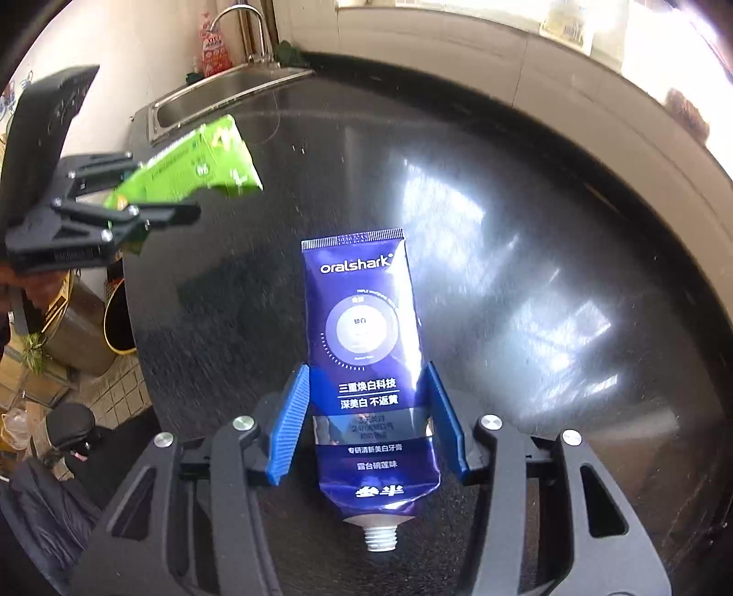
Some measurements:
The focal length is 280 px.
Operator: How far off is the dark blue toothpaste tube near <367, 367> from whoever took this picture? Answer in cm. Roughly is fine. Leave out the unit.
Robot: 11
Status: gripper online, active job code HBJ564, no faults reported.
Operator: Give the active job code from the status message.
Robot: HBJ564
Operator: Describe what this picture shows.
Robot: A gripper with blue fingertips is positioned around a dark blue Oralshark toothpaste tube on a glossy black countertop, while another black gripper at the left holds a green packet near a metal sink.
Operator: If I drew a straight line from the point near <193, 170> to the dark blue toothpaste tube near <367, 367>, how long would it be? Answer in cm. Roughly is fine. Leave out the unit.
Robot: 16
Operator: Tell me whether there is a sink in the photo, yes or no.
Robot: Yes, there is.
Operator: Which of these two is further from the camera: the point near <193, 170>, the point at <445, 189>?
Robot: point at <445, 189>
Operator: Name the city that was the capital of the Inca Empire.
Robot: The capital of the Inca Empire was Cusco.
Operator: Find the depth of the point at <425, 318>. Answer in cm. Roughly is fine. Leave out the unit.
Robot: 17
